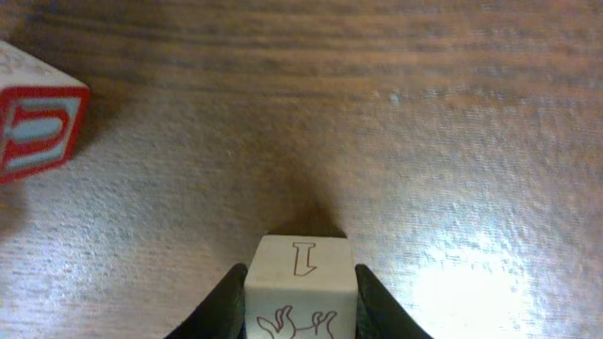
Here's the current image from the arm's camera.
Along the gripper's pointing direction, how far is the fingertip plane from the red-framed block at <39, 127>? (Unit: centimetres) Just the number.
1.2
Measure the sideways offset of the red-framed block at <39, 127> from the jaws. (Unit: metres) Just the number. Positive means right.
-0.075
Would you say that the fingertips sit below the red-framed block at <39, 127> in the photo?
yes
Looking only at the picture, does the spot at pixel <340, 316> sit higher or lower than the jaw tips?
lower
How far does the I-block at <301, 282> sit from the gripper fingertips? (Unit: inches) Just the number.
0.6
